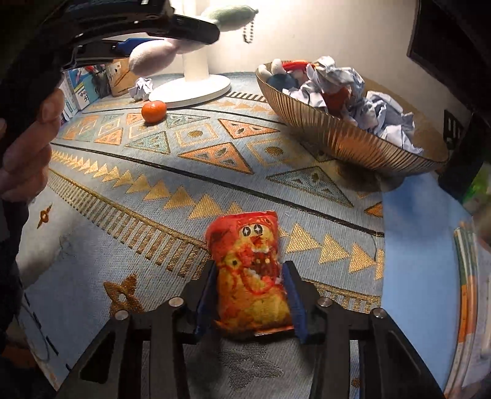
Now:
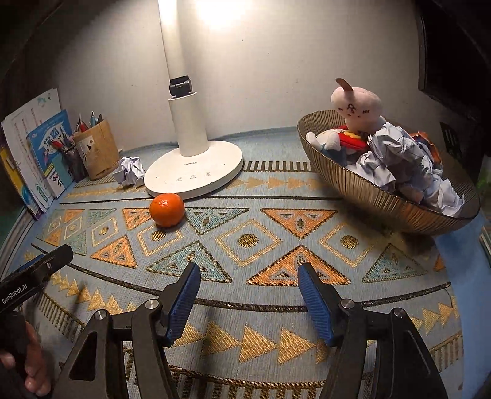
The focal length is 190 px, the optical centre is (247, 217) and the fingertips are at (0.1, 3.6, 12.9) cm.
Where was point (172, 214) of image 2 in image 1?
[155, 114]
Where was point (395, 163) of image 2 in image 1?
[334, 92]
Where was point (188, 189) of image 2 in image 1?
[174, 101]
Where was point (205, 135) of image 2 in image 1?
[206, 70]
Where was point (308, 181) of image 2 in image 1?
[270, 110]
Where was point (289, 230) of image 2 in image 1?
[229, 133]
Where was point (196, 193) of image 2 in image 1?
[180, 104]
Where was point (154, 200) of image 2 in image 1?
[146, 104]
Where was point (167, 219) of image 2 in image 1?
[151, 117]
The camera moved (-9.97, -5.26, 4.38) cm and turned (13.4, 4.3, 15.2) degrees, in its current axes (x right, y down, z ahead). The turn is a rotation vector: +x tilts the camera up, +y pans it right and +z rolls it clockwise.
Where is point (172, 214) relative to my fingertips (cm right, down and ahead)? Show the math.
Same point in image 1: (155, 114)
Lens distortion: too large to triangulate
Depth by eye ~ 18.7 cm
Right of the camera ~ -7.9 cm
Down from the camera ~ -0.3 cm
From the fingertips = (right, down, depth) - fingertips = (-7.9, -0.3, 18.7) - (0.1, 3.6, 12.9) = (-8.0, -3.9, 5.8) cm
Between the fingers? no
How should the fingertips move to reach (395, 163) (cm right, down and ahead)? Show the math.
Same point in image 1: (334, 92)
Lens distortion: too large to triangulate
Depth by eye ~ 13.5 cm
Right of the camera ~ 14.1 cm
Down from the camera ~ -5.2 cm
From the fingertips = (right, down, depth) - fingertips = (14.1, -5.2, 13.5) - (0.1, 3.6, 12.9) = (14.0, -8.8, 0.6) cm
Between the fingers? no
